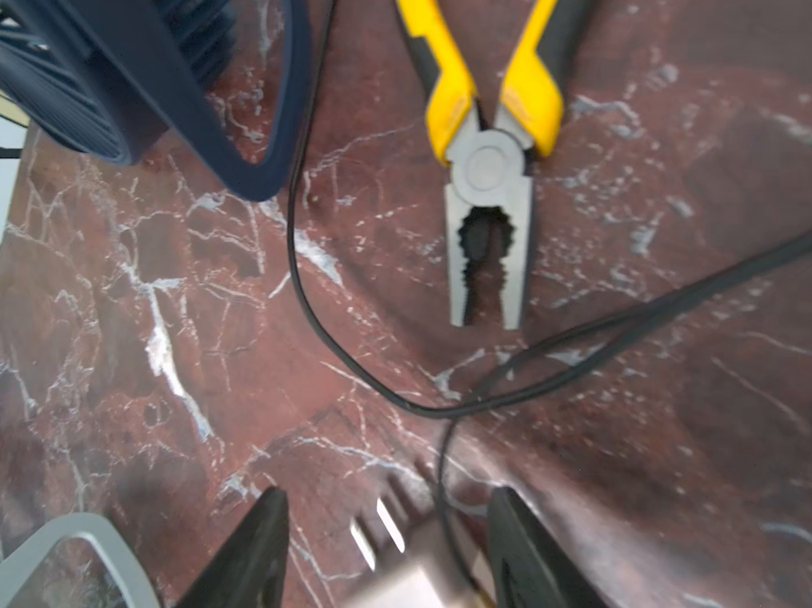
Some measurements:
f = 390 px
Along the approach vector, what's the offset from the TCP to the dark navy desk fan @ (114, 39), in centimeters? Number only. 5.6
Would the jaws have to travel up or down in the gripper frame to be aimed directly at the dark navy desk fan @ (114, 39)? up
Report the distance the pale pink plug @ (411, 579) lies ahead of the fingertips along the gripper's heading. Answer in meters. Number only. 0.017
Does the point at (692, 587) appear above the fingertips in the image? No
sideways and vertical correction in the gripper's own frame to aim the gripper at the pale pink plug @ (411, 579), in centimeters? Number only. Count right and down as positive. [0.8, 6.0]
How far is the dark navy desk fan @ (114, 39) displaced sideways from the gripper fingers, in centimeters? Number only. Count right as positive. -7.4
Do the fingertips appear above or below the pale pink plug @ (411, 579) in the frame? Above
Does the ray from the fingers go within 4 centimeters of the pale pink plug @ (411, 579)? No
